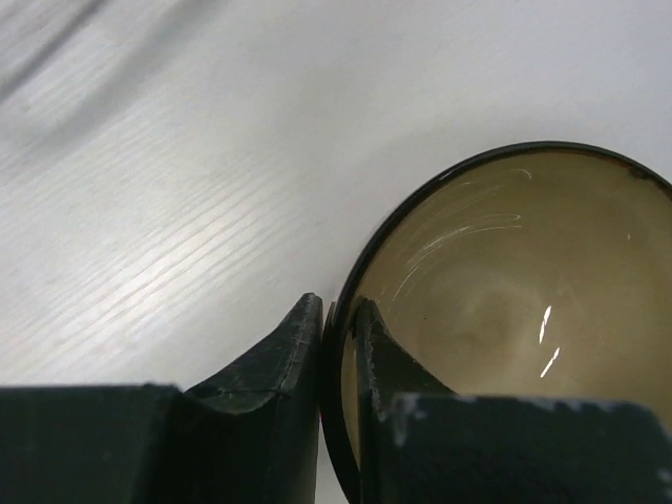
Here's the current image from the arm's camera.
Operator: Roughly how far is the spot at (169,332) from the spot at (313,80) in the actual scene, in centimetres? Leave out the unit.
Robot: 11.4
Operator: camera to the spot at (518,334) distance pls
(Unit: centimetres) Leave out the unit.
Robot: 17.0
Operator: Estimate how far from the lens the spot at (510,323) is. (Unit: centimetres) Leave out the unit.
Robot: 16.9
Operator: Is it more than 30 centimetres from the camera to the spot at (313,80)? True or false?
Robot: false
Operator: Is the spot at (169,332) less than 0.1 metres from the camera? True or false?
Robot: false
